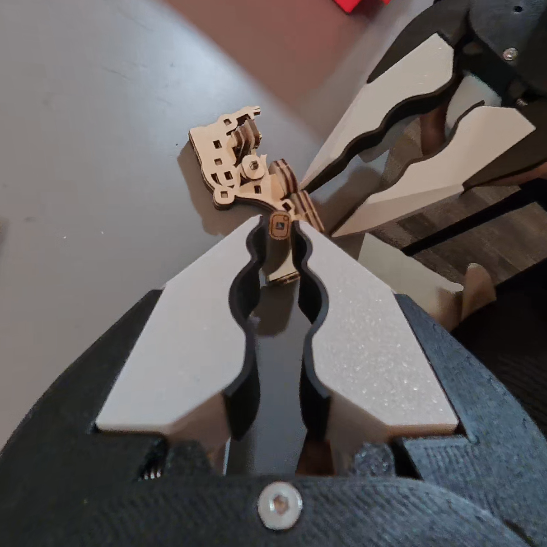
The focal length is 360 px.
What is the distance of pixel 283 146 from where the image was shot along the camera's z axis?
0.20 meters

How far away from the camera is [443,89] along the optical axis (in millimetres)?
168

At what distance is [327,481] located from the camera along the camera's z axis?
5.4 centimetres

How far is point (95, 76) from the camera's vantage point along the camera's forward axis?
164 mm

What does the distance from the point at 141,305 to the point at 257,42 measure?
201 mm

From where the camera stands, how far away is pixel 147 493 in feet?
0.18

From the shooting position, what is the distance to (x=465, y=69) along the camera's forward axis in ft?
0.59

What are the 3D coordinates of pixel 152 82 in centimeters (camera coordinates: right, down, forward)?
(-5.9, -9.5, 17.7)

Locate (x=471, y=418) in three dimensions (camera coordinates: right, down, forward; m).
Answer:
(0.036, 0.026, 0.066)

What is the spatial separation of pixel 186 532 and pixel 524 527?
47 millimetres

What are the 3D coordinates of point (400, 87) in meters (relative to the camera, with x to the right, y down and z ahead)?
(0.063, -0.093, 0.173)

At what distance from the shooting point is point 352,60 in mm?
265

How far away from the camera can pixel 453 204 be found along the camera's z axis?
1561 mm

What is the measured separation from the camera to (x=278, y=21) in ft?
0.78
